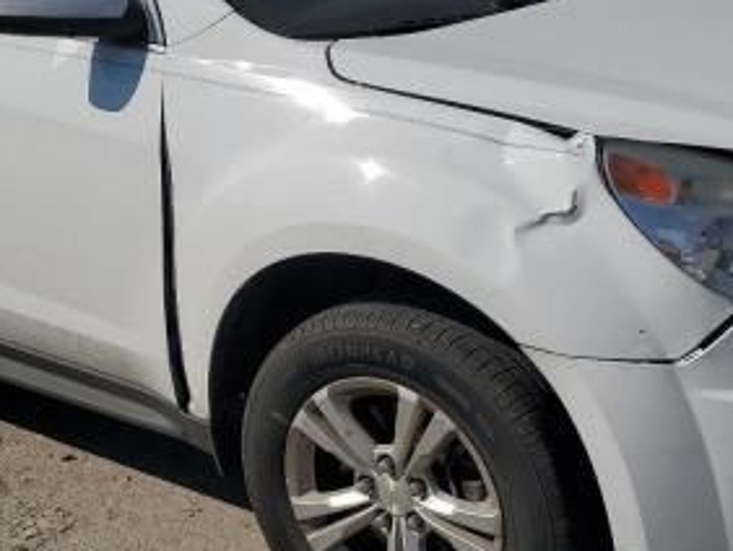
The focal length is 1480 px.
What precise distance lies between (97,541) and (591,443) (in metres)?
1.57

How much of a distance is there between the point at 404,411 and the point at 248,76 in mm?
770

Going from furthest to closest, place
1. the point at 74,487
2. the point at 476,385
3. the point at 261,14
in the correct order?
1. the point at 74,487
2. the point at 261,14
3. the point at 476,385

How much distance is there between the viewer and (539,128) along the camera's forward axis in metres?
2.72

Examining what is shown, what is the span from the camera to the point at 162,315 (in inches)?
130

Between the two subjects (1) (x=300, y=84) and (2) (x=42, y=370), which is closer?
(1) (x=300, y=84)

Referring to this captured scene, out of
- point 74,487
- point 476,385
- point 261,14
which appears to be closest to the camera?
point 476,385

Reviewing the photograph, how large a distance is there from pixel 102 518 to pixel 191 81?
4.22ft

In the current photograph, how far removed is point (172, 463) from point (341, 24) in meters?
1.50

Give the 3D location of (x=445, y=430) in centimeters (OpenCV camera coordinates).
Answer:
(15, 30, 286)

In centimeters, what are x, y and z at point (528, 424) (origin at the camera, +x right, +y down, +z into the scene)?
(29, 27, 270)

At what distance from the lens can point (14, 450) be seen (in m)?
4.26

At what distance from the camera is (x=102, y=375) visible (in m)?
3.52

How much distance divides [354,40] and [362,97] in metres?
0.26

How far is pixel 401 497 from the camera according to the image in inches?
117

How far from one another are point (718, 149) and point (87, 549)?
75.2 inches

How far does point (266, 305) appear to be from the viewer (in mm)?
3193

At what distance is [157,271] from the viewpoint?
3.26 meters

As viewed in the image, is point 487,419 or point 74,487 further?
point 74,487

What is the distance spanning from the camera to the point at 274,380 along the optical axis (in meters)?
3.07

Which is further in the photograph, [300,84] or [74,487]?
[74,487]

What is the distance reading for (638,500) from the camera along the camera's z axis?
2.63 metres

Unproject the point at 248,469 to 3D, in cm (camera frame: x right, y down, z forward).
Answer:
(-25, 42, 319)
